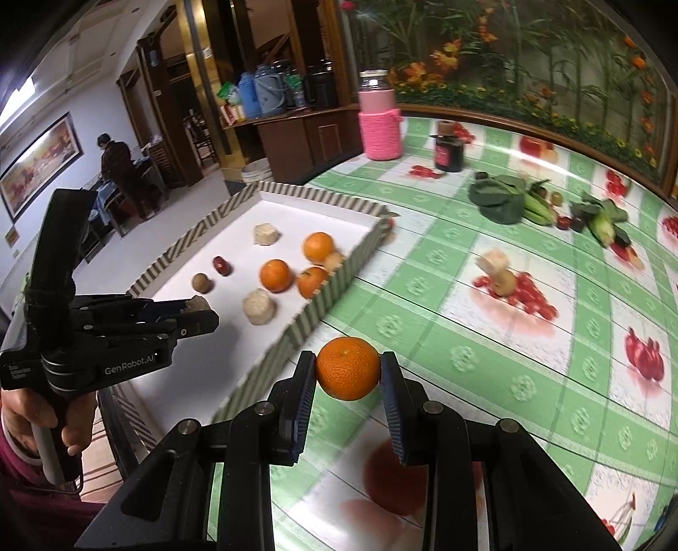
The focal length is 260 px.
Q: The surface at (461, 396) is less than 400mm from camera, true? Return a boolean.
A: True
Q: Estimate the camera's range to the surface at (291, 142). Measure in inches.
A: 53.6in.
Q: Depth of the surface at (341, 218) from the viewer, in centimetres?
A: 31.9cm.
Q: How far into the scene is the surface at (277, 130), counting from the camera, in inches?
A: 52.3in.
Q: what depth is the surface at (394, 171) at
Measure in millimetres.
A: 424mm.
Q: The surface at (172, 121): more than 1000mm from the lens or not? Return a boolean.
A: True
